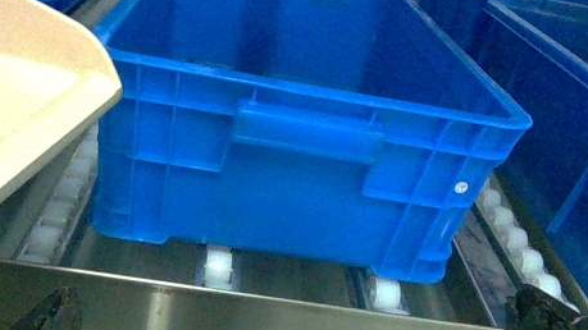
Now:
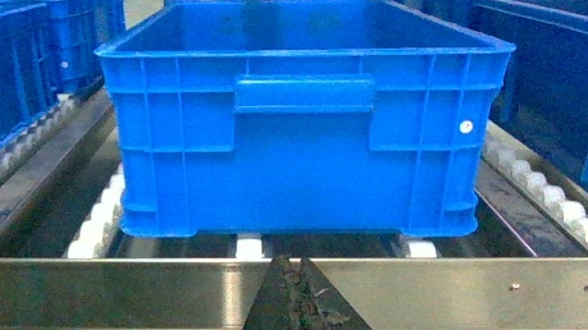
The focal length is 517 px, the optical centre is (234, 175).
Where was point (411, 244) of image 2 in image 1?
[378, 282]
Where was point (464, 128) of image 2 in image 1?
[459, 188]
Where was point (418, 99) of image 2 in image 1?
[422, 154]
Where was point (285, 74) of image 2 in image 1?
[292, 108]
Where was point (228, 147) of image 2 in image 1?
[217, 168]
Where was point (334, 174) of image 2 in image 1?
[320, 209]
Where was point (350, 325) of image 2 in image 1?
on the gripper
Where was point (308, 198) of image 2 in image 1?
[287, 226]
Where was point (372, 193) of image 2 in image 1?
[352, 232]
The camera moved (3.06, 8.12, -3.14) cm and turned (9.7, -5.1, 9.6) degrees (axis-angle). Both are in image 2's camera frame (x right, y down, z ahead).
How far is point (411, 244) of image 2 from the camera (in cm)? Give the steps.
Same point in image 1: (378, 282)
Lens distortion: small
Without the rotation = (378, 282) rotated by (-9.7, 5.1, -9.6) degrees = (462, 350)
Parallax in y = 350 − 244 = 106 px
Pixels from centre = 350 − 175 = 175 px
Depth = (focal length × move down − pixels from centre × move ahead) ÷ parallax = (517 × 8.12 − 175 × (-3.14)) ÷ 106 = (4198.04 − (-549.5)) ÷ 106 = 4747.54 ÷ 106 = 44.8 cm
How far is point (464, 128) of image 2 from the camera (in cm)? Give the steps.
Same point in image 1: (459, 188)
Lens distortion: small
Without the rotation = (459, 188) rotated by (-9.7, 5.1, -9.6) degrees = (526, 235)
Parallax in y = 235 − 128 = 107 px
Pixels from centre = 235 − 175 = 60 px
Depth = (focal length × move down − pixels from centre × move ahead) ÷ parallax = (517 × 8.12 − 60 × (-3.14)) ÷ 107 = (4198.04 − (-188.4)) ÷ 107 = 4386.44 ÷ 107 = 41.0 cm
